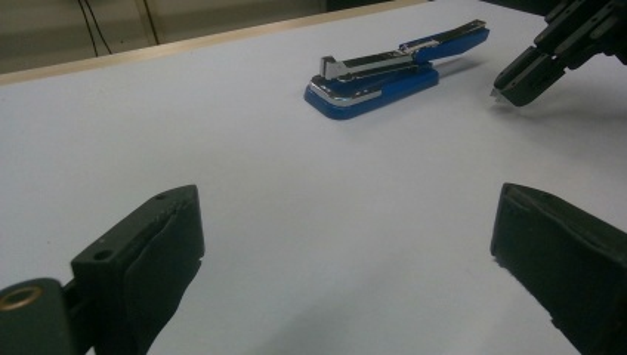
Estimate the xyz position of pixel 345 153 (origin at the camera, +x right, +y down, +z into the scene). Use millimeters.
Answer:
(23, -18, 234)

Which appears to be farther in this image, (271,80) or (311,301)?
(271,80)

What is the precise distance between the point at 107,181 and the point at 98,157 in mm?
31

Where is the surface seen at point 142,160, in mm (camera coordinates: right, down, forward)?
(-120, -12, 224)

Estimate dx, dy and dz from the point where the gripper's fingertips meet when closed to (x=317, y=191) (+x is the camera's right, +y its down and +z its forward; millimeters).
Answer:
(-7, 1, 91)

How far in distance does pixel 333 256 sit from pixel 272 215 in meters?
0.04

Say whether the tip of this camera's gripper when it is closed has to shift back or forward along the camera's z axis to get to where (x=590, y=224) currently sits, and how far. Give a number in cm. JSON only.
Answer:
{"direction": "back", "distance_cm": 4.5}

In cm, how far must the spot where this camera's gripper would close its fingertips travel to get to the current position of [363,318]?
6.6

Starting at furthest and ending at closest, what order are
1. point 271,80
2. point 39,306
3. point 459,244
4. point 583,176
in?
point 271,80
point 583,176
point 459,244
point 39,306

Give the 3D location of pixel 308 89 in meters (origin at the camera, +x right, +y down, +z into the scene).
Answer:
(-0.005, -0.078, 0.285)

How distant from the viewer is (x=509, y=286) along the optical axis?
158 millimetres

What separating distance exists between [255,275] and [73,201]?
0.415ft

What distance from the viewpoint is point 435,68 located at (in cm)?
34.7

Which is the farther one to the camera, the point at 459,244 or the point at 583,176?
the point at 583,176

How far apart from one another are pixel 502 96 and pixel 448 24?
0.24 metres

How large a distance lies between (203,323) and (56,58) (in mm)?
1377

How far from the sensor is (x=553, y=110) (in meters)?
0.29

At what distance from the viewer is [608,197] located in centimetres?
20.6

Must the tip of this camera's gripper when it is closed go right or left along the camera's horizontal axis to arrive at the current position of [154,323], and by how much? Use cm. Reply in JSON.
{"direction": "left", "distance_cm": 4.4}

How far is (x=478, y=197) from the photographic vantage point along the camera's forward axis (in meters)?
0.20

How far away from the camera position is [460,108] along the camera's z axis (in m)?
0.28

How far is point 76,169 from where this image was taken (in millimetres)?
215

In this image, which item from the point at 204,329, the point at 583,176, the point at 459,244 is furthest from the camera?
the point at 583,176

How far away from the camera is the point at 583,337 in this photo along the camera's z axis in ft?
0.22

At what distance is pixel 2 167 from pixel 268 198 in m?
0.18

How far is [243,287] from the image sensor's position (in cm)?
15.5

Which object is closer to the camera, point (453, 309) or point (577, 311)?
point (577, 311)
